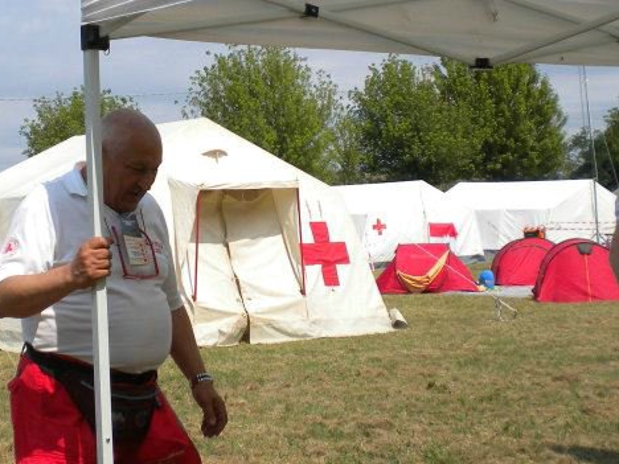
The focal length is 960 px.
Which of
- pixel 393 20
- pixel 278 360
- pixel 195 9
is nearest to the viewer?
pixel 195 9

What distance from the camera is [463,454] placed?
6321 mm

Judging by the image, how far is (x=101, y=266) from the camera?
2.50m

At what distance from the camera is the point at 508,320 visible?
1334cm

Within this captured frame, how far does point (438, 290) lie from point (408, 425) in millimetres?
11350

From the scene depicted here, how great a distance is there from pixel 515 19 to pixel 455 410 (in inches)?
172

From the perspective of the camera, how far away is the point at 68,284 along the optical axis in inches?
97.8

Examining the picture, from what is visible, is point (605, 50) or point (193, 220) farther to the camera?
point (193, 220)

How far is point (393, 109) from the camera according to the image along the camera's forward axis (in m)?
45.5

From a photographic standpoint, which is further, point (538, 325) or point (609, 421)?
point (538, 325)

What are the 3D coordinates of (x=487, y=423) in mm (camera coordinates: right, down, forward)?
(1283, 1397, 7239)

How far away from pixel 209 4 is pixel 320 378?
20.9ft

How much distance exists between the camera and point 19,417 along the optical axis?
272cm

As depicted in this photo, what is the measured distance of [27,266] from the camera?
8.59 ft

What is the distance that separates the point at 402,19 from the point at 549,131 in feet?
148

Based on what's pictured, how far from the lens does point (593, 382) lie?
8.75m

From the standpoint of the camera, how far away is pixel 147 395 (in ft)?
9.43

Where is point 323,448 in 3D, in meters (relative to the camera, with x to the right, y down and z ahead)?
(0.08, 1.44, 6.48)

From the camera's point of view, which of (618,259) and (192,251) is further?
(192,251)

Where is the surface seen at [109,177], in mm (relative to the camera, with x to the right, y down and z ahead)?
(-601, -163, 2820)

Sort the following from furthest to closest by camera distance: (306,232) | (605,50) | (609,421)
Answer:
(306,232), (609,421), (605,50)

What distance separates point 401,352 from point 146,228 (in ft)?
26.3

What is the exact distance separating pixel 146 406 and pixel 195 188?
27.0 ft
